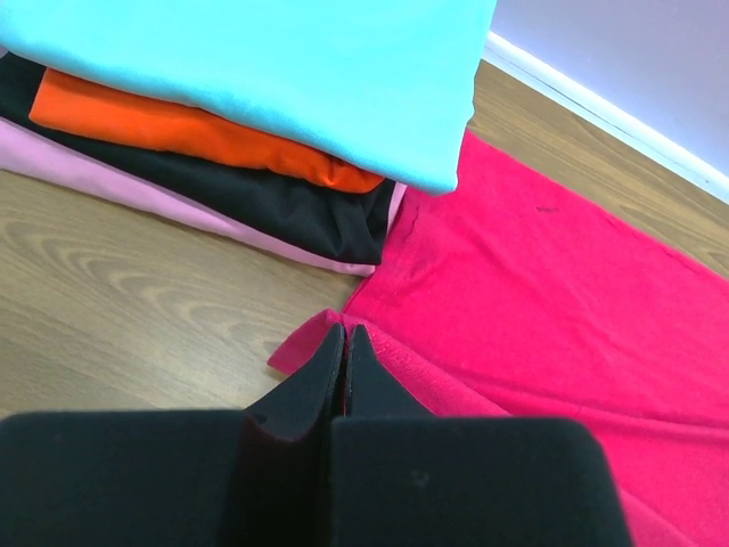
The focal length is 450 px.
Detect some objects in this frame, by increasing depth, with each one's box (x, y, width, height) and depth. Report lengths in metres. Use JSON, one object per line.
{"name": "light blue folded cloth", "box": [0, 0, 497, 194], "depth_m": 0.229}
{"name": "orange folded cloth", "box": [30, 68, 353, 125], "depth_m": 0.229}
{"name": "pink folded cloth", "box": [0, 119, 406, 157], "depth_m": 0.257}
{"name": "black folded cloth", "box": [0, 54, 395, 210], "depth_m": 0.260}
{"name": "pink folded cloth", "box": [270, 133, 459, 414], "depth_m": 0.333}

